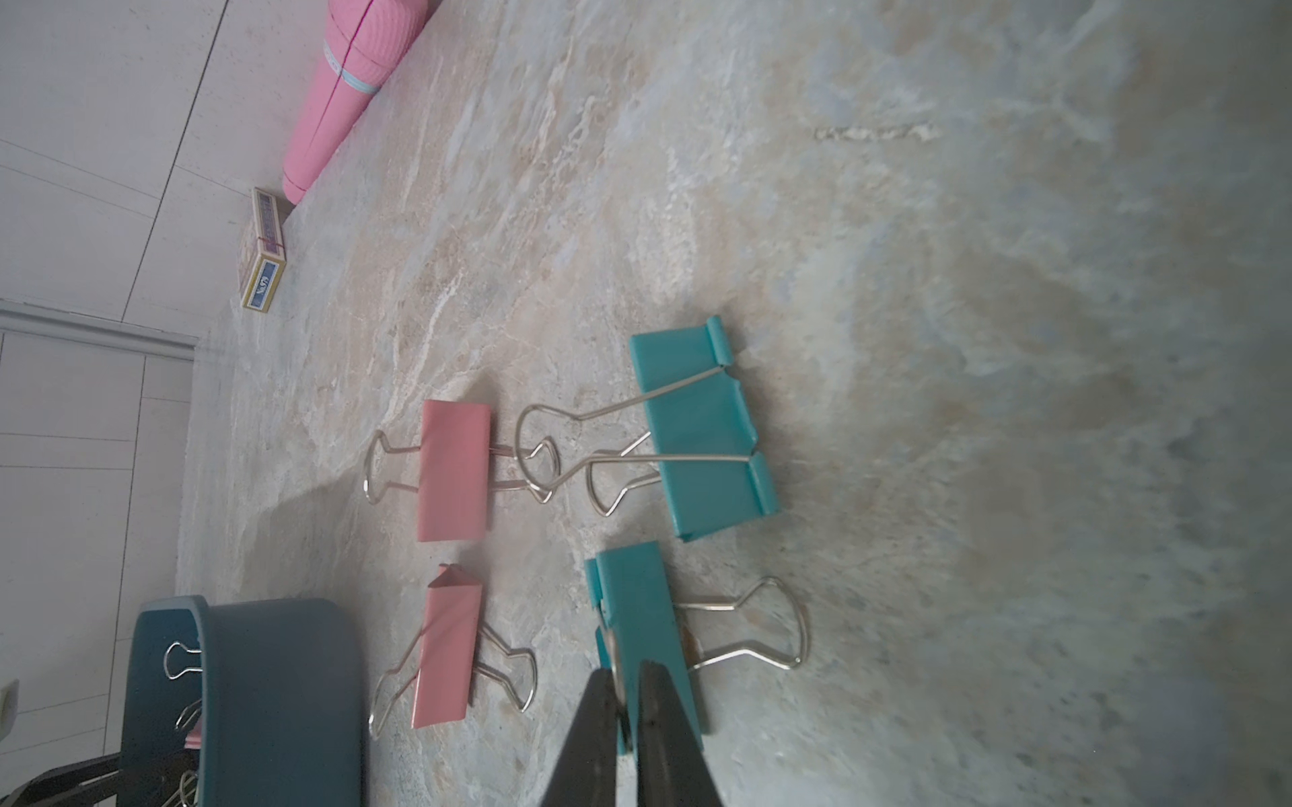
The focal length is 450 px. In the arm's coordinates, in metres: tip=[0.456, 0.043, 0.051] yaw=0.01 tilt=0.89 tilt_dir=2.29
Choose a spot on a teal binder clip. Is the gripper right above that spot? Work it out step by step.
Teal binder clip: pixel (644, 615)
Where the gripper would land: (707, 649)
Offset right in the picture ≈ -0.011 m
Offset up in the picture ≈ 0.008 m
Picture right, in the arm's axes = (cos(yaw), sin(yaw)) = (cos(0.01), sin(0.01)) = (1.000, 0.010)
Picture up, in the arm's axes = (-sin(yaw), cos(yaw)) = (-0.010, 1.000)
Move = offset right × picture right + offset up × picture up = -0.011 × (1.000, 0.010) + 0.008 × (-0.010, 1.000) = (-0.011, 0.008) m
New position = tip + move = (0.456, 0.043) + (-0.011, 0.008) = (0.445, 0.051) m
Distance to move = √((-0.011)² + 0.008²) = 0.014 m
Lined up (within 0.02 m)? 0.014 < 0.02, so yes
